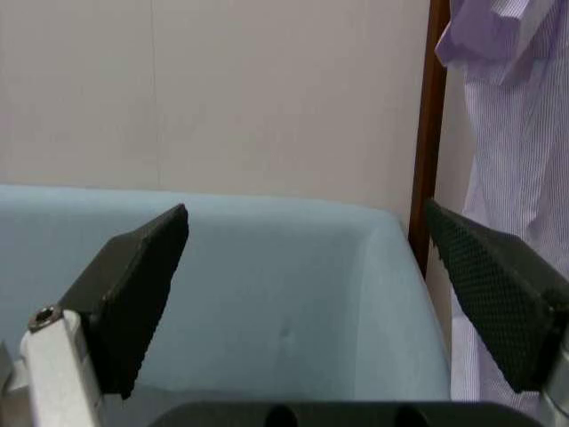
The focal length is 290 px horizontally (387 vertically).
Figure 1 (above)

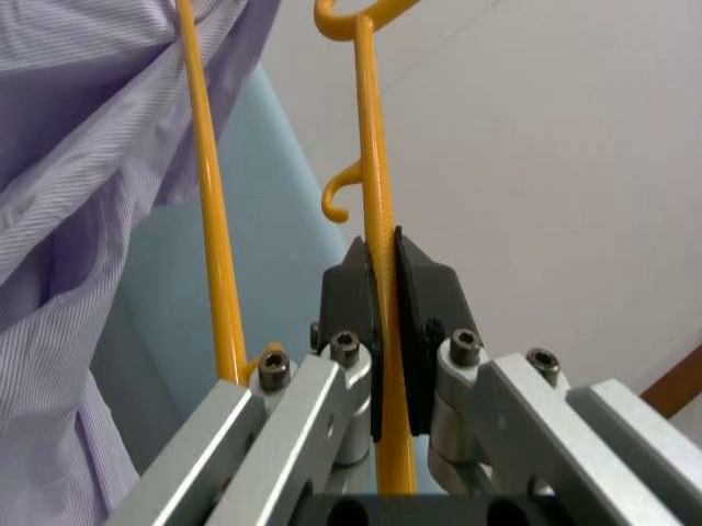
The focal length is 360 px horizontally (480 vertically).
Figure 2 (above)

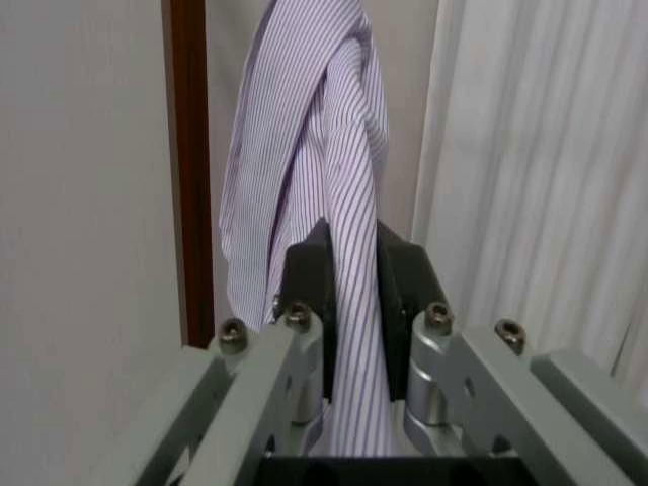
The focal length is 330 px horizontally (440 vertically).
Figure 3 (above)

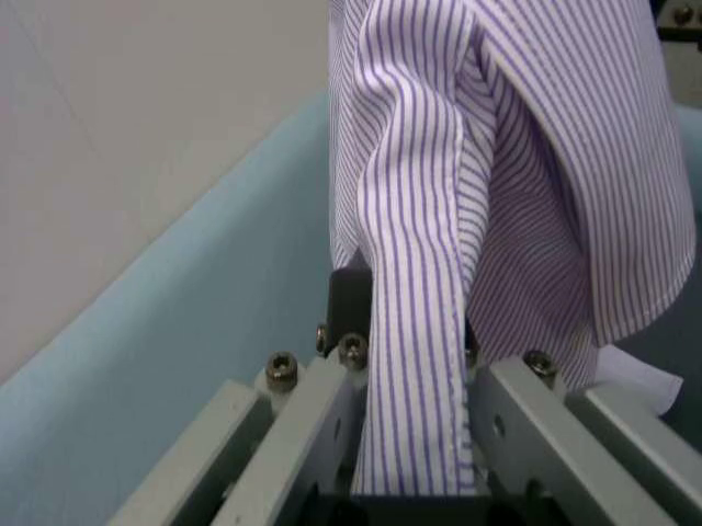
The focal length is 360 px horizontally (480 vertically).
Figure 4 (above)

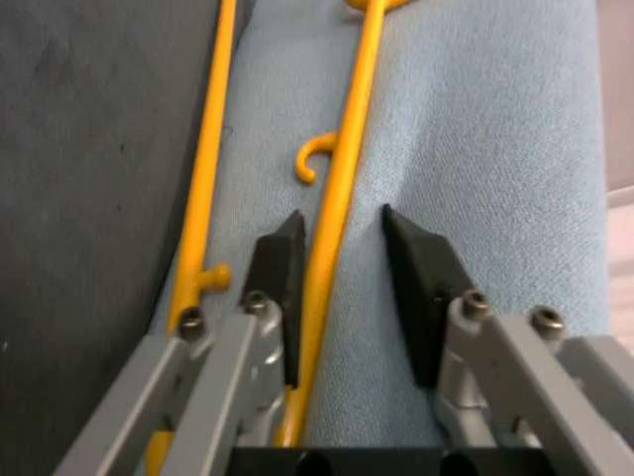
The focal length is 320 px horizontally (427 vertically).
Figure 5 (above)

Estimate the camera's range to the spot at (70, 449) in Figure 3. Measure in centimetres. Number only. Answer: 43.9
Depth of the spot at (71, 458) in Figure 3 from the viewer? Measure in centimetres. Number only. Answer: 44.2
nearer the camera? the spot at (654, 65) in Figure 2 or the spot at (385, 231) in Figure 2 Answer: spot at (385, 231) in Figure 2
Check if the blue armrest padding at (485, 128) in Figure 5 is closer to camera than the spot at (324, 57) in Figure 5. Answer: Yes
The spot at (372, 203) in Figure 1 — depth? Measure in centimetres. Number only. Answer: 71.9
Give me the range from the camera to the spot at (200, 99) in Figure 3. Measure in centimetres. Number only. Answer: 38.8
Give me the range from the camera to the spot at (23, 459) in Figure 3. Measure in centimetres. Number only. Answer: 41.9
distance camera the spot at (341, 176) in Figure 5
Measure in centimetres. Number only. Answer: 14.4
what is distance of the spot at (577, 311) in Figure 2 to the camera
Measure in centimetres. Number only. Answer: 75.0
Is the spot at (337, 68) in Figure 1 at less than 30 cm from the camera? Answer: No
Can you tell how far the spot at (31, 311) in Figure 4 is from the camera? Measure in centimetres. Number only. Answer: 40.7
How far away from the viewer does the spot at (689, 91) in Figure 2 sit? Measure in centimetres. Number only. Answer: 77.5
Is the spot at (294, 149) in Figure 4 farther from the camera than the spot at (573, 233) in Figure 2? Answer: No
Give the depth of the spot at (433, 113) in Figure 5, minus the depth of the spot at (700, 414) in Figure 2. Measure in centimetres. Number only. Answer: -53.4
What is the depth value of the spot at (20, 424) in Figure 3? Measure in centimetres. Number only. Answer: 41.1
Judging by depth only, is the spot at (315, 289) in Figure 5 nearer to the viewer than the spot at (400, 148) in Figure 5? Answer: Yes
